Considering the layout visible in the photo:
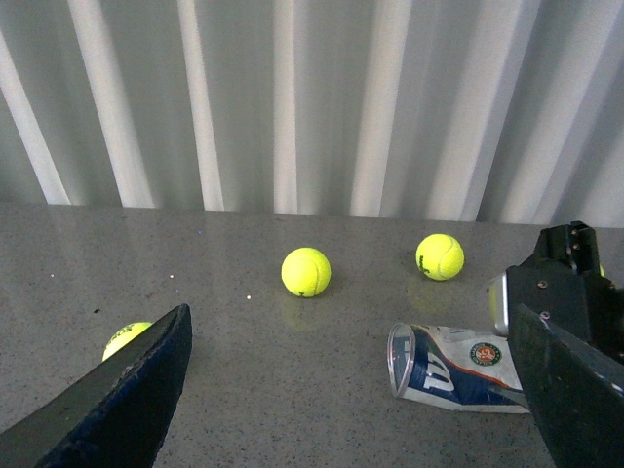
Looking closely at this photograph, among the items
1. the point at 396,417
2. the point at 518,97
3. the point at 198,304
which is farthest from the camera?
the point at 518,97

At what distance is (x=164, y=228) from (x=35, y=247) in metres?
0.20

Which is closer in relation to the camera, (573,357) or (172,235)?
(573,357)

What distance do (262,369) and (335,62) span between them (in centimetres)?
47.4

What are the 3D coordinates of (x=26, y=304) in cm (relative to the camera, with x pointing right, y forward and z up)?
(-37.2, 50.3, -8.5)

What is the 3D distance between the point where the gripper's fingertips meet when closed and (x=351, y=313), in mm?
426

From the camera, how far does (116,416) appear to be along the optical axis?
6.9 cm

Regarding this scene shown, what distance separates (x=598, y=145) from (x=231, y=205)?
674mm

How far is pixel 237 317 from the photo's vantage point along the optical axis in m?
0.50

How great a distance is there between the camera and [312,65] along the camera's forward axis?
60.8 centimetres

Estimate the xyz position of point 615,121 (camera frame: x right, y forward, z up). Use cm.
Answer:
(51.8, 65.7, 20.1)

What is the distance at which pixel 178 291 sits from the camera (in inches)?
21.28

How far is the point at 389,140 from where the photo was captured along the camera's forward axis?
666mm

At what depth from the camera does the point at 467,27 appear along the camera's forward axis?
23.18 inches

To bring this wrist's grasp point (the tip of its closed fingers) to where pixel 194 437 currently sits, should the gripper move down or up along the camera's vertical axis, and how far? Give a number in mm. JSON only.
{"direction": "down", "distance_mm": 162}

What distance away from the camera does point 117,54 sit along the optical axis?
594 mm

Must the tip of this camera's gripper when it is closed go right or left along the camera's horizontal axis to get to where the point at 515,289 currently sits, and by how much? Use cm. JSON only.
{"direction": "right", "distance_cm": 11.2}

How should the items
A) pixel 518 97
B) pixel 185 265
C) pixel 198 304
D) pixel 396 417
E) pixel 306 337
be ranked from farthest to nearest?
pixel 518 97, pixel 185 265, pixel 198 304, pixel 306 337, pixel 396 417

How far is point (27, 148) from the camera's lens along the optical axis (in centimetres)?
68.1

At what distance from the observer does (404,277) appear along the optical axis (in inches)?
23.38

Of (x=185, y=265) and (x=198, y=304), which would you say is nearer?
(x=198, y=304)

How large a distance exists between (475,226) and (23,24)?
82.3cm

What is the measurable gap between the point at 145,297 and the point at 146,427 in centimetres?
48.5

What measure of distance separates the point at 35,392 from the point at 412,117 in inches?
25.13

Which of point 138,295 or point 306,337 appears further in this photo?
point 138,295

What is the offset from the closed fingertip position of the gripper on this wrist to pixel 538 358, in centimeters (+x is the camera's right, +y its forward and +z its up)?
(4.3, -1.3, -0.6)

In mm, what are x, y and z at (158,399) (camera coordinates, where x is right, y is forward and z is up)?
(-33, 83, -34)
